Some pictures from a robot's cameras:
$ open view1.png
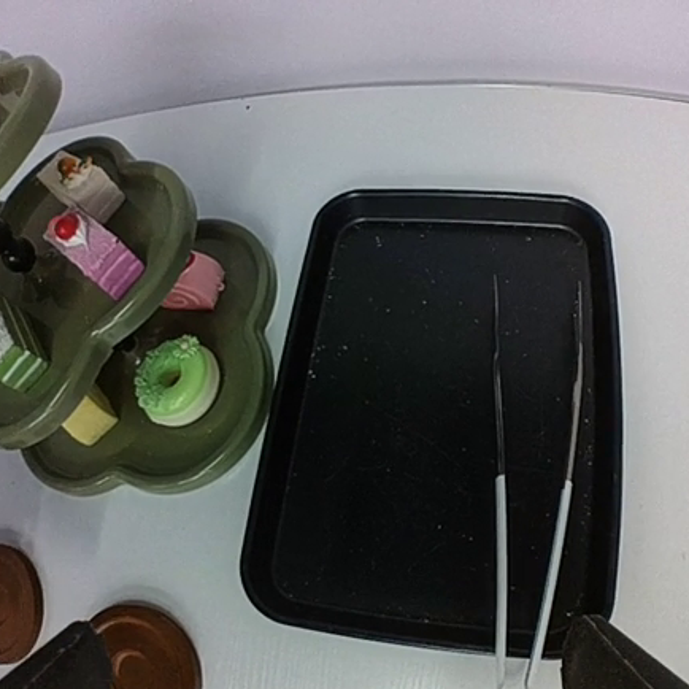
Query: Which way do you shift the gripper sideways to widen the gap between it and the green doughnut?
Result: Right
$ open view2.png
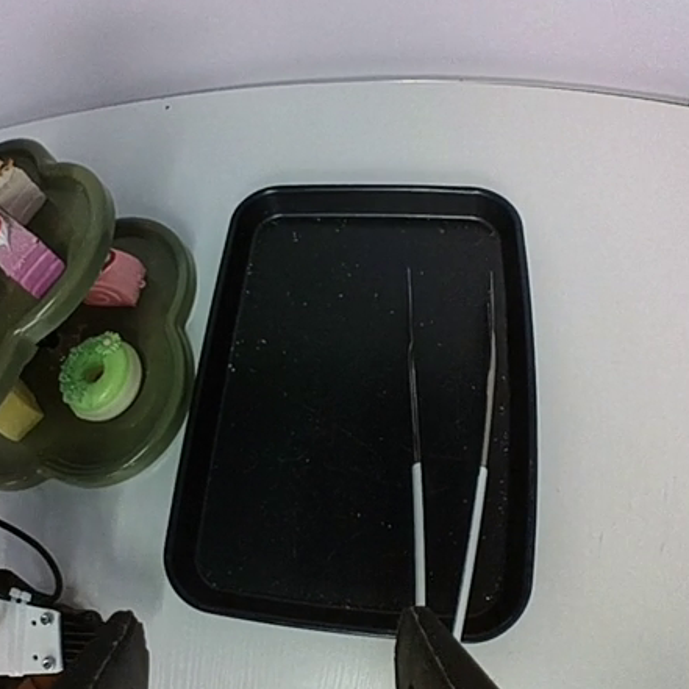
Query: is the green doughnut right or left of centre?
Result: Left
